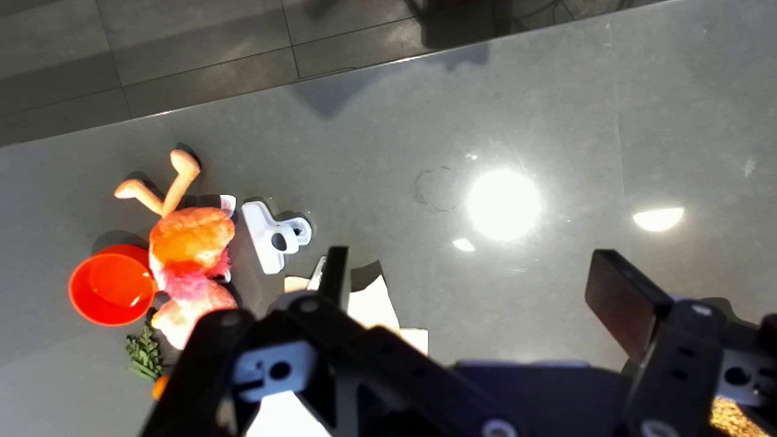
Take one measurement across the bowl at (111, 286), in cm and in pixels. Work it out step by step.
True size ≈ 8.9 cm
Opposite edges: (94, 255), (128, 323)
Size in the image = sqrt((128 - 94)^2 + (323 - 255)^2) = 76 px
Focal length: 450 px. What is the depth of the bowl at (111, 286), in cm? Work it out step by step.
Distance from the camera = focal length * true size / size in the image = 450 * 8.9 / 76 = 52.7 cm
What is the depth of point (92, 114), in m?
1.536
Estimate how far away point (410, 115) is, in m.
0.476
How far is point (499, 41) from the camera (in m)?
0.447
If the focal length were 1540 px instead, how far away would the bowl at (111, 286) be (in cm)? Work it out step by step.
Distance from the camera = focal length * true size / size in the image = 1540 * 8.9 / 76 = 180.3 cm
